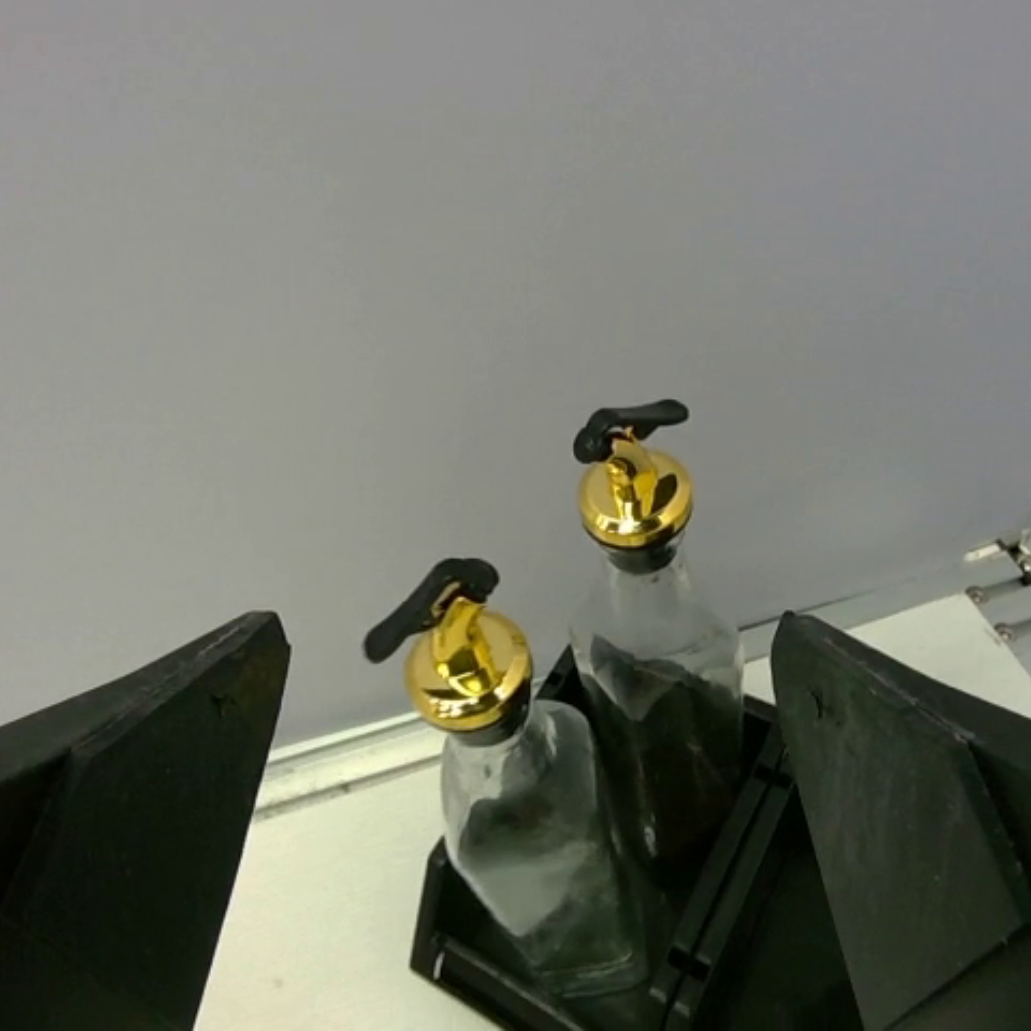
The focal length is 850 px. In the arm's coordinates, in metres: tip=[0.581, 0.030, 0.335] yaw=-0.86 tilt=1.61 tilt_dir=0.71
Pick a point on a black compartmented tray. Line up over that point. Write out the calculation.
Black compartmented tray: at (772, 928)
Where the gripper would land: (642, 1004)
Gap right in the image: about 0.060 m
Gap up in the image: about 0.047 m
Image right, in the arm's axes = (cos(yaw), sin(yaw)) = (cos(-0.86), sin(-0.86)) = (0.652, -0.758)
Image up, in the arm's axes = (-sin(yaw), cos(yaw)) = (0.758, 0.652)
Move = gap right * image right + gap up * image up = 0.060 * (0.652, -0.758) + 0.047 * (0.758, 0.652) = (0.075, -0.015) m
Goal = tip + move = (0.581, 0.030) + (0.075, -0.015) = (0.656, 0.015) m
Length of the move = sqrt(0.075^2 + (-0.015)^2) = 0.076 m
Lined up already (within 0.02 m)? 0.076 >= 0.02, so no
